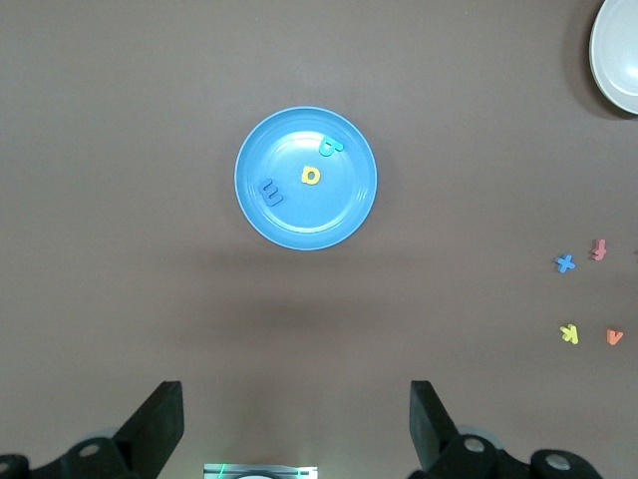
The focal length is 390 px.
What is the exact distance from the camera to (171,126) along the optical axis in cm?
53.6

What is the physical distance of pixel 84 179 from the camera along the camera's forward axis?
1.789 feet

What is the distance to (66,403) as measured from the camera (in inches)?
24.26

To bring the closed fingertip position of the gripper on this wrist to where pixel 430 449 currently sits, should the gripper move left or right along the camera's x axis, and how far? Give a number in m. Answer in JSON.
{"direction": "right", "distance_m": 0.045}

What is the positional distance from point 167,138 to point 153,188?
74 mm

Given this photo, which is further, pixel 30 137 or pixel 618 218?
pixel 618 218

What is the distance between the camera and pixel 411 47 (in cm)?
52.6

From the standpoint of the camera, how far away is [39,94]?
1.707 feet

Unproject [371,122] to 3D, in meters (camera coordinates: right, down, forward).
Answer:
(0.069, -0.172, 0.545)

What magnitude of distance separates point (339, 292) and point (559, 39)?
0.474 meters

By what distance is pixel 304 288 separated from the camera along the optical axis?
0.591m

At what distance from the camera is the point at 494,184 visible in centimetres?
57.0

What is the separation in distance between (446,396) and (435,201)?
12.85 inches

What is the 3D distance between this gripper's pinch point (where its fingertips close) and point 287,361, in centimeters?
47.0

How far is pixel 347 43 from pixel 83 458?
1.785 feet

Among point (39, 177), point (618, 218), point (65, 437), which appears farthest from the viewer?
point (65, 437)

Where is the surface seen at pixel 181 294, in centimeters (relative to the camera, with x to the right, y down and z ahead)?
(-21.3, 7.7, 58.6)

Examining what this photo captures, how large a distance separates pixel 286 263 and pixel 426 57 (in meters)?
0.352

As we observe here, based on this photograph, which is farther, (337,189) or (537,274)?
(537,274)

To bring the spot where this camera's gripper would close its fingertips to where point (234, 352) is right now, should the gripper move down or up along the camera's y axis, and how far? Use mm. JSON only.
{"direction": "down", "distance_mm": 109}

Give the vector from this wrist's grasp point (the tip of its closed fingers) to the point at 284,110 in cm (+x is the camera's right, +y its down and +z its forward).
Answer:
(-4.0, -24.0, 34.8)

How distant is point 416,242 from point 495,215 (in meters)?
0.127

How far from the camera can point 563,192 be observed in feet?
1.889

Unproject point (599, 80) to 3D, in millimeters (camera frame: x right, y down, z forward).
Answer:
(382, -225, 527)

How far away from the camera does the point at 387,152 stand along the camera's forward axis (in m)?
0.554

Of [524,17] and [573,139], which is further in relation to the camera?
[573,139]

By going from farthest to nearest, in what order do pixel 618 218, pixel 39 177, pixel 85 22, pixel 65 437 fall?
pixel 65 437 > pixel 618 218 > pixel 39 177 > pixel 85 22
